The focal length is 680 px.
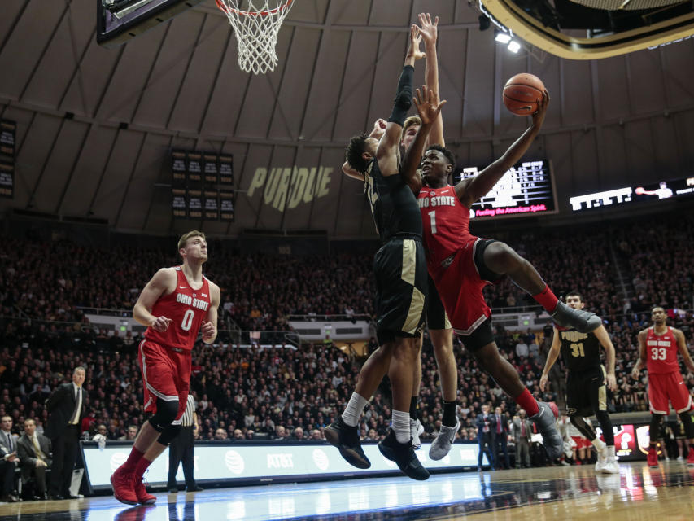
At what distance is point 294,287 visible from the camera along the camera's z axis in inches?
1138

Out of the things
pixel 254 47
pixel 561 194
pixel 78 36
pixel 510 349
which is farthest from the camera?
pixel 561 194

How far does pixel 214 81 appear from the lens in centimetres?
2418

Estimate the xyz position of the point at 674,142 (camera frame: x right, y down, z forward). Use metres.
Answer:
(13.58, -4.88, 28.42)

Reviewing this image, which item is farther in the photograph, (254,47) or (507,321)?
(507,321)

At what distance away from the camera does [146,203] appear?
27.7 metres

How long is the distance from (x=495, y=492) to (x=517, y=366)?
62.5 feet

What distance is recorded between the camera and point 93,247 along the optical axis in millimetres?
27364

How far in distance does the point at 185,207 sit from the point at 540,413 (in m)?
21.6

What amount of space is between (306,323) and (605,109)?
14761mm

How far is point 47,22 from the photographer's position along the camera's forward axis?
20790 millimetres

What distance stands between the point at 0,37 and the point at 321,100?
35.4 ft

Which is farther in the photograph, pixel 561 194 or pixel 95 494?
pixel 561 194

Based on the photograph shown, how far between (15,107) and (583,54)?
19060mm

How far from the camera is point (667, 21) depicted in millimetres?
10200

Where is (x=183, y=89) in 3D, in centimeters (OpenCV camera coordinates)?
(-578, -606, 2413)

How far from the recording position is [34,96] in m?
22.8

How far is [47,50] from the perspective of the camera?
848 inches

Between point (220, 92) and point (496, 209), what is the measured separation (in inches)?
439

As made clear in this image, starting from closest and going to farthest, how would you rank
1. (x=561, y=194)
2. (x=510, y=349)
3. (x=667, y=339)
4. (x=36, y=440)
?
(x=667, y=339) < (x=36, y=440) < (x=510, y=349) < (x=561, y=194)

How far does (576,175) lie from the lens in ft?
97.3

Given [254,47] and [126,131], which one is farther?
[126,131]

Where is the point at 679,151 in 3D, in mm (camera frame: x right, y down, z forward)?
(13868, -4560, 28528)
